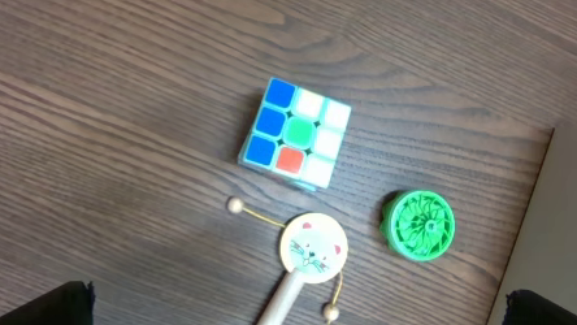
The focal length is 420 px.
Distance, please: fingertips to the coloured puzzle cube. Answer in m. Digits only.
Answer:
0.175
How much approach distance remains between the fingertips and the green round disc? Answer in m. Digits only.
Answer:
0.184
In which lateral direction, left or right, does the green round disc sit relative to the gripper?
Answer:
right
